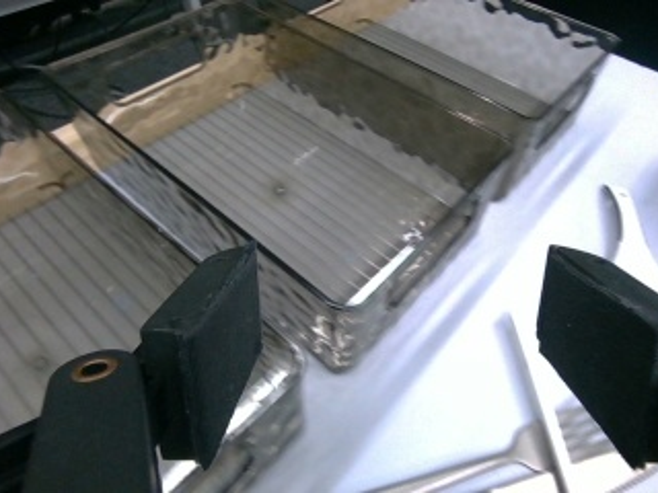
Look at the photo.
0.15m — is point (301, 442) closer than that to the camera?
no

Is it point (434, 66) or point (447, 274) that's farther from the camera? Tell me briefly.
Looks like point (434, 66).

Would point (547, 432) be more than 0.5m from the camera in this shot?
no

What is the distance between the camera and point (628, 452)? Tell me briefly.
0.069m or so.

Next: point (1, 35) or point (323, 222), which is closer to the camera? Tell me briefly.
Closer: point (323, 222)

